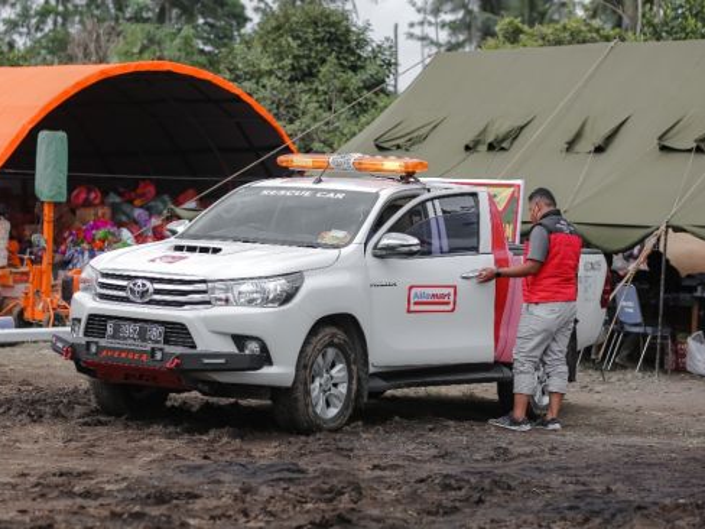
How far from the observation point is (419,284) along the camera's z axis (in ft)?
38.7

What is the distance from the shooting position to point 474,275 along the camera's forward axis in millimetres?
12216

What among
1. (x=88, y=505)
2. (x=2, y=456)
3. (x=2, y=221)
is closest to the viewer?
(x=88, y=505)

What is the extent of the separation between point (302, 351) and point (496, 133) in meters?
10.1

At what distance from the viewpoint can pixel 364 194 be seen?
1197 cm

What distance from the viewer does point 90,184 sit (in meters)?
26.1

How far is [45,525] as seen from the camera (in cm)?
736

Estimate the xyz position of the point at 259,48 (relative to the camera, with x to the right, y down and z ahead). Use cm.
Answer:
(-215, -498, 3678)

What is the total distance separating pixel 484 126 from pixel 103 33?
94.1 ft

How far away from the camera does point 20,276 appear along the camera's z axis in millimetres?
21371

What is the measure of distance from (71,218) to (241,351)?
1368 centimetres

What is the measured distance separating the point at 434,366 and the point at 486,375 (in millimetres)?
602

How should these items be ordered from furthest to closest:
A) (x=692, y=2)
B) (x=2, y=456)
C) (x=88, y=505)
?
1. (x=692, y=2)
2. (x=2, y=456)
3. (x=88, y=505)

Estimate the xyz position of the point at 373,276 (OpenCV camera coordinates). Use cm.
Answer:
(15, 9, 1143)

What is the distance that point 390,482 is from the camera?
9029mm

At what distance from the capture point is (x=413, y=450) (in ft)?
34.8

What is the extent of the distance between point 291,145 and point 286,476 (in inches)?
601

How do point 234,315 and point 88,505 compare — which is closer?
point 88,505

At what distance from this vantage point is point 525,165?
774 inches

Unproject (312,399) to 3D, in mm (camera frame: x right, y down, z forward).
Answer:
(-273, 927, 10966)

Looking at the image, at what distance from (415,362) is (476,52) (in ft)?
36.3

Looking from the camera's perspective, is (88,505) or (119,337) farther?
(119,337)
